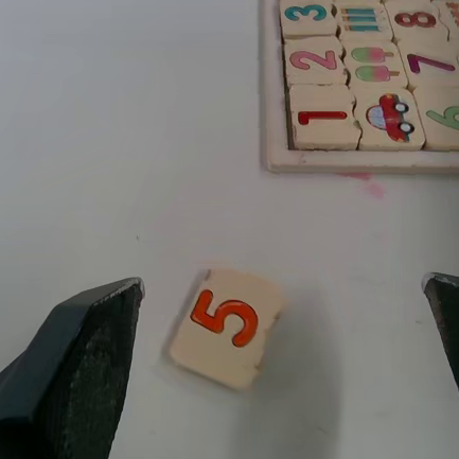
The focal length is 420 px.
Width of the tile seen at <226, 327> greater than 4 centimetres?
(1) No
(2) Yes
(1)
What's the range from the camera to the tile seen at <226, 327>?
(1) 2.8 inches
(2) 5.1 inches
(2)
